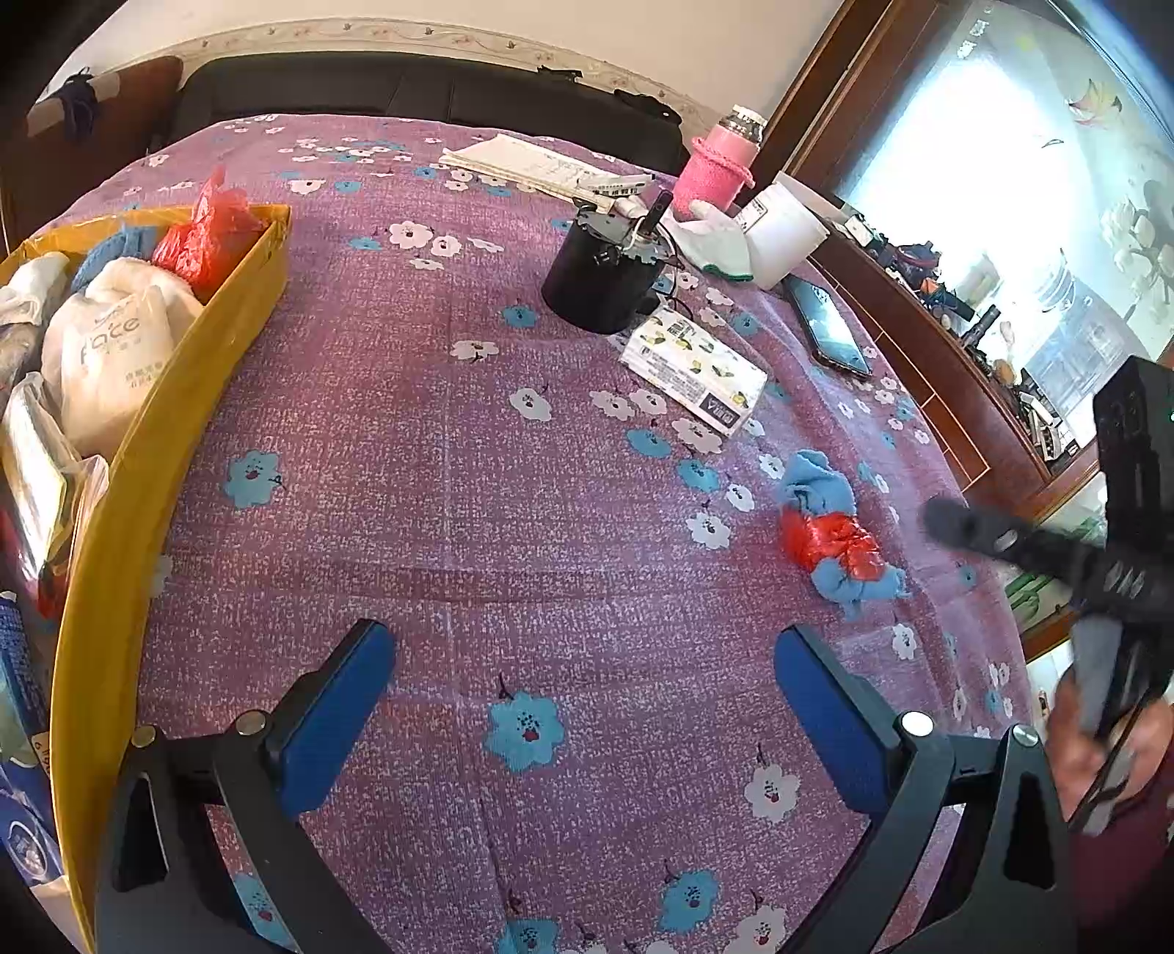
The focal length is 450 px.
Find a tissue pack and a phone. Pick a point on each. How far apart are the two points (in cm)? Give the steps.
Tissue pack: pixel (693, 367), depth ≈ 21.2 cm
Phone: pixel (828, 322), depth ≈ 41.0 cm
Gap in the image plane ≈ 24.1 cm
Depth gap = 41.0 − 21.2 = 19.8 cm
Total distance = √(gap in the image plane² + depth gap²) = √(24.1² + 19.8²) = 31.2 cm
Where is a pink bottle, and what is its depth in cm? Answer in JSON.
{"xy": [715, 161], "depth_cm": 43.4}
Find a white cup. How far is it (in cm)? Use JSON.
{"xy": [789, 229], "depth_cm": 36.1}
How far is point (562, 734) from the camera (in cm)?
11.3
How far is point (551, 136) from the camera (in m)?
1.107
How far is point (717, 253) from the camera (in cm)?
36.9
